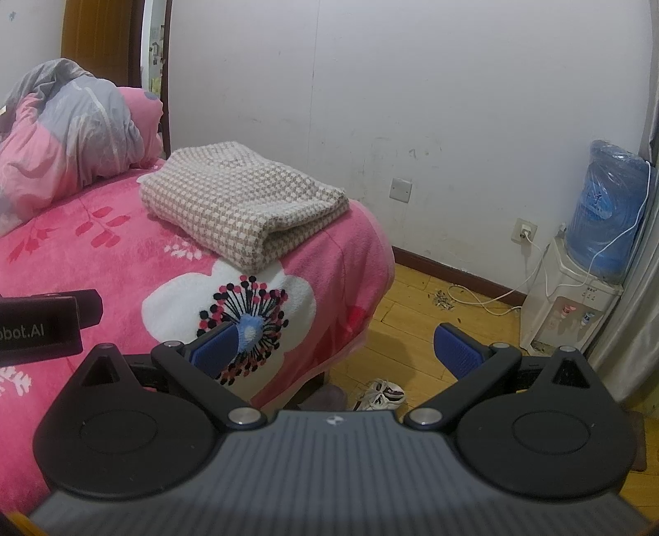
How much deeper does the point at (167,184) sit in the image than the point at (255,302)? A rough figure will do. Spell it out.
Sixty-eight millimetres
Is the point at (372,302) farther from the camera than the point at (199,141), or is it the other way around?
The point at (199,141)
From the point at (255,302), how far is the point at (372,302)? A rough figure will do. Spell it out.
Two hundred forty millimetres
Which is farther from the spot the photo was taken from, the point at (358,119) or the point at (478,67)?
The point at (358,119)
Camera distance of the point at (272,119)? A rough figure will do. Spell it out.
One thousand three hundred seventy-six millimetres
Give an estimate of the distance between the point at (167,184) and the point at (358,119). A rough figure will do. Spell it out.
Nine hundred forty-seven millimetres
